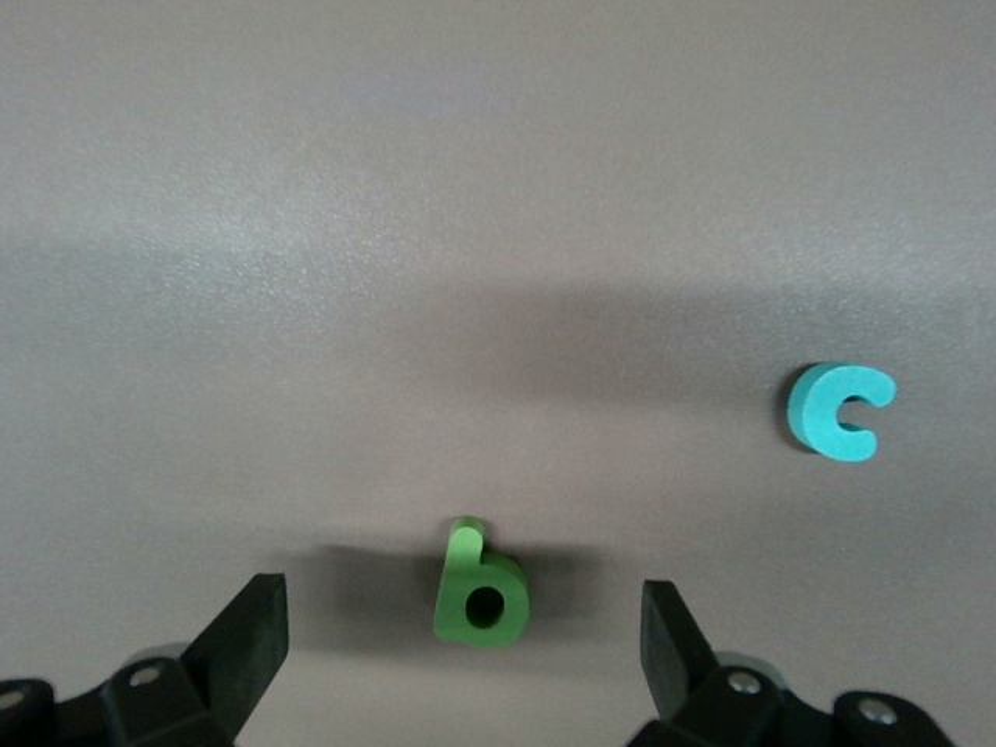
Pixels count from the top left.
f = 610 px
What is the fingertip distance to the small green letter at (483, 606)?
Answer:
Around 0.006 metres to the small green letter at (483, 606).
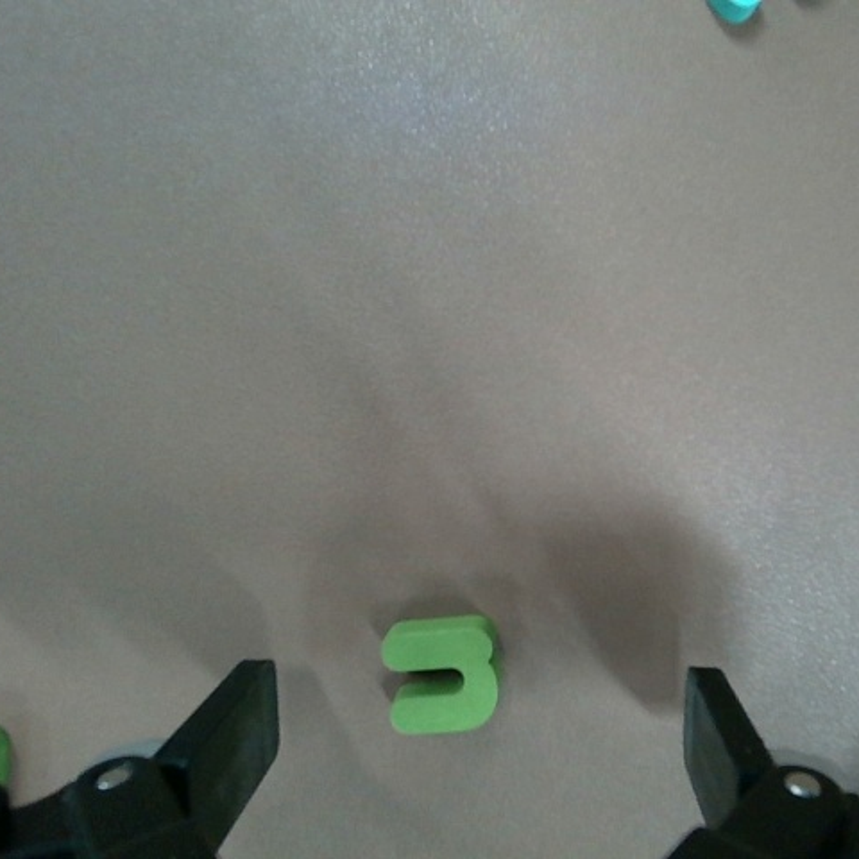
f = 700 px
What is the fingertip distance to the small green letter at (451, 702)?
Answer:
Around 0.018 metres to the small green letter at (451, 702).
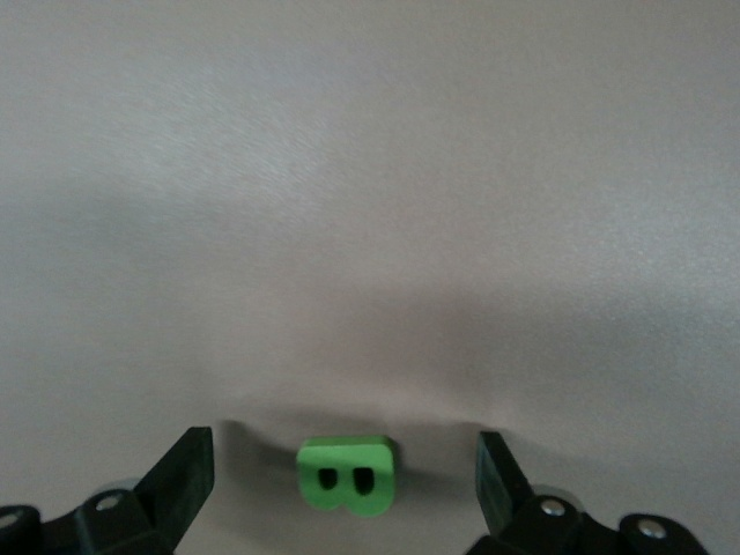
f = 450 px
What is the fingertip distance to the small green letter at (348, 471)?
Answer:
Around 0.018 metres to the small green letter at (348, 471).
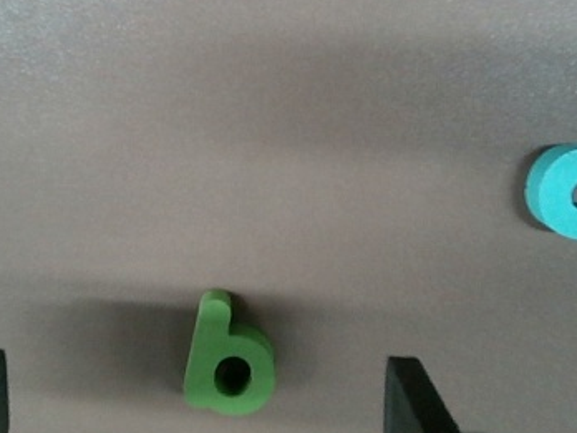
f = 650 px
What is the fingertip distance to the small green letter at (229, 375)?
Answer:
Around 0.023 metres to the small green letter at (229, 375).
